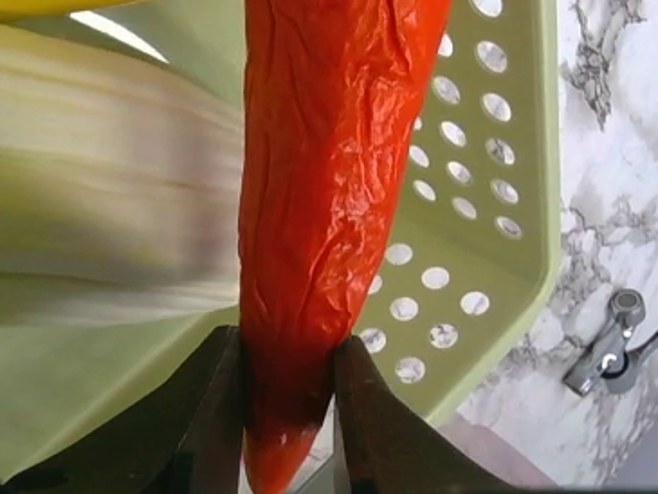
For pixel (154, 446) versus pixel (429, 27), the deeper object is pixel (429, 27).
Between pixel (65, 375) and pixel (399, 150), the lens is nearest to pixel (399, 150).
Measured from the camera, pixel (413, 393) is 20 centimeters away.
Relative to the camera, pixel (166, 384) sits at a depth of 11 centimeters.
The Euclidean distance from pixel (399, 150) to pixel (166, 384) measures 5 centimeters.
From the viewpoint of this photo, pixel (54, 208) is 11 centimeters away.
